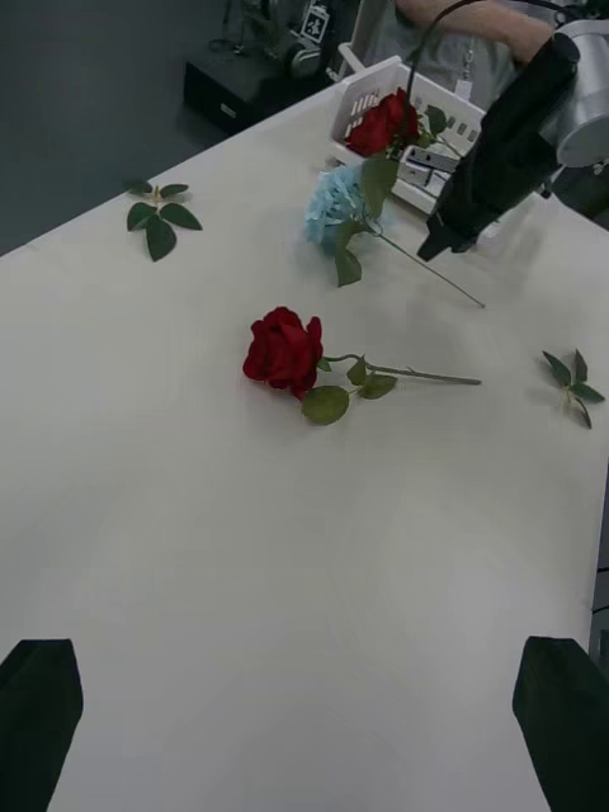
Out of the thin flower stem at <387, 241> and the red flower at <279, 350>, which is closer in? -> The red flower.
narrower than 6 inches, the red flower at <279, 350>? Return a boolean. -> True
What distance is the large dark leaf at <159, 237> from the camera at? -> 24.4 inches.
